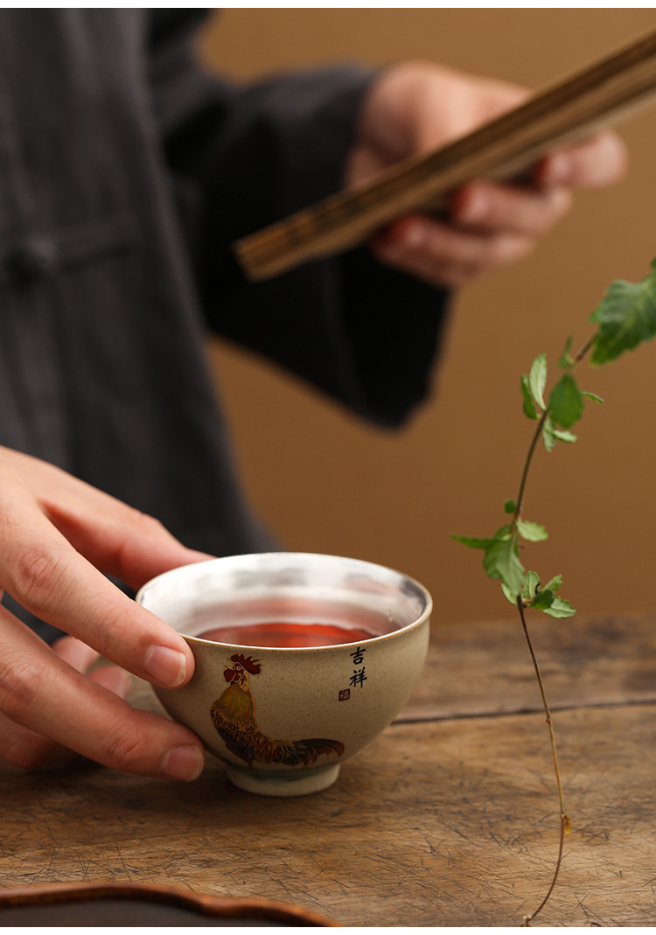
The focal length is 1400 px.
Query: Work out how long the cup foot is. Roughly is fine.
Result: 28 mm
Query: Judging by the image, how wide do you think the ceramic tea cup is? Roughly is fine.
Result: 69 mm
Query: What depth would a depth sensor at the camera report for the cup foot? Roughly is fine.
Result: 368 mm
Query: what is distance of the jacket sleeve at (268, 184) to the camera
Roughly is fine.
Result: 738 mm
